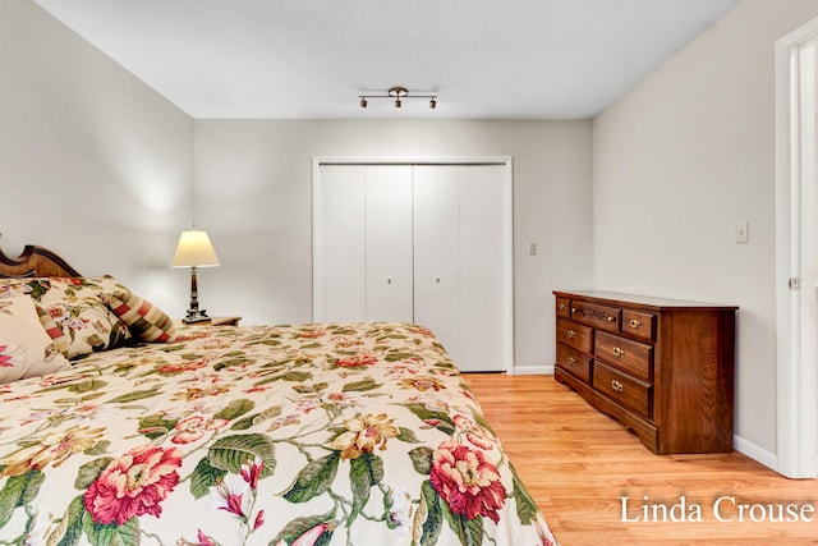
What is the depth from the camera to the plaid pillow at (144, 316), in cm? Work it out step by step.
Edges: (109, 293), (170, 341)
True span across the line of sight ≈ 37.5 cm
Span in pixels = sqrt((170 - 109)^2 + (341 - 293)^2) = 78 px
Focal length ≈ 410 px
Distance = focal length * true span / span in pixels = 410 * 37.5 / 78 = 197.1 cm
